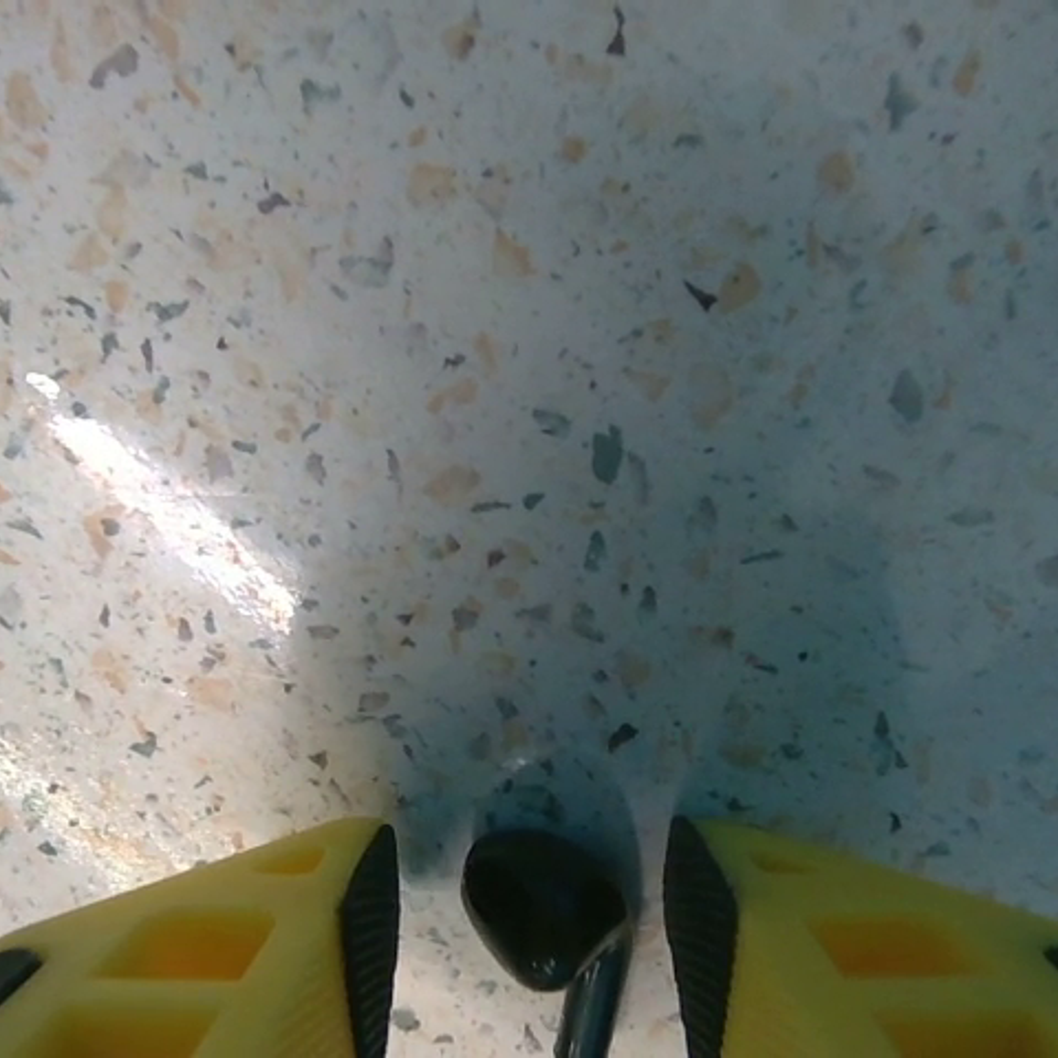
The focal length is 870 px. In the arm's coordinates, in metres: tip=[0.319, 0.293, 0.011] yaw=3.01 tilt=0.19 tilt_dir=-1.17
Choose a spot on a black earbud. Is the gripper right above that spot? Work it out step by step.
Black earbud: pixel (543, 904)
Where the gripper would land: (531, 858)
Offset right in the picture ≈ 0.001 m
Offset up in the picture ≈ -0.003 m
Picture right, in the arm's axes = (cos(yaw), sin(yaw)) = (cos(3.01), sin(3.01)) = (-0.991, 0.131)
Picture up, in the arm's axes = (-sin(yaw), cos(yaw)) = (-0.131, -0.991)
Move = offset right × picture right + offset up × picture up = 0.001 × (-0.991, 0.131) + (-0.003) × (-0.131, -0.991) = (-0.001, 0.003) m
Target = tip + move = (0.319, 0.293) + (-0.001, 0.003) = (0.318, 0.296) m
Length of the move = √((-0.001)² + 0.003²) = 0.003 m
Lined up (within 0.02 m)? 0.003 < 0.02, so yes
